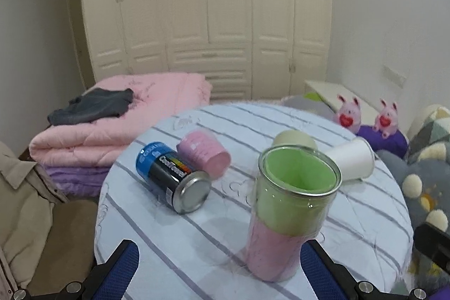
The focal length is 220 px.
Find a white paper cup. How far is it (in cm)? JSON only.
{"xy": [355, 157], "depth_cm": 29.1}
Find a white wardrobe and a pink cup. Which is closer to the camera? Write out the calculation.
White wardrobe: at (245, 19), depth ~ 152.1 cm
Pink cup: at (200, 146), depth ~ 32.4 cm
Compare the depths: 32.4 < 152.1
Closer: pink cup
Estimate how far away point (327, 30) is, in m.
1.522
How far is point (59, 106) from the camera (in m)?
2.368
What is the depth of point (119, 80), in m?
1.329
